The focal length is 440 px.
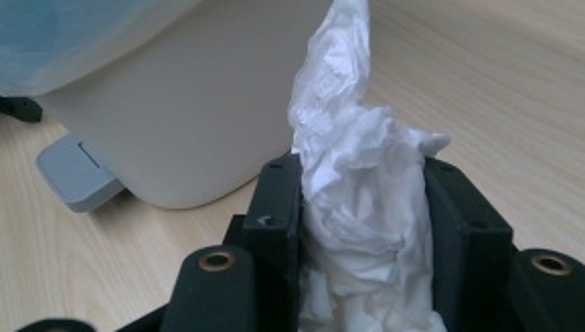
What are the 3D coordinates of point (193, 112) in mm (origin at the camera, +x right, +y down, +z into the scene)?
(-49, -27, 220)

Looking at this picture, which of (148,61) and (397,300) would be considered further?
(148,61)

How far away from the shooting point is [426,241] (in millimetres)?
84

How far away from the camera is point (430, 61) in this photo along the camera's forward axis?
31.3 cm

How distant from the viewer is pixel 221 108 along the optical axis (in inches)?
8.96

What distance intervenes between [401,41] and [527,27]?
0.299 feet

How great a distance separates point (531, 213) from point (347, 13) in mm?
169

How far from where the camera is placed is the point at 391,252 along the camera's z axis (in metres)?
0.080

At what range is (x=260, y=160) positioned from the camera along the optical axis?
269mm

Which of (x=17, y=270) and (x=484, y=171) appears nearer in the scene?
(x=484, y=171)

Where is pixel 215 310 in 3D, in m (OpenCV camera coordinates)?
(-0.010, 0.019, 0.059)

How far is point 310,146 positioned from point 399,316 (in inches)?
1.48

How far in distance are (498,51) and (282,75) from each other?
0.552ft

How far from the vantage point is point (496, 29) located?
0.319m

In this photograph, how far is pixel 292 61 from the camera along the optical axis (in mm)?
236

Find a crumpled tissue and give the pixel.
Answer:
(361, 219)

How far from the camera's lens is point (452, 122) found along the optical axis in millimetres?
272

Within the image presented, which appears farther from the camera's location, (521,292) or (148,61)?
(148,61)
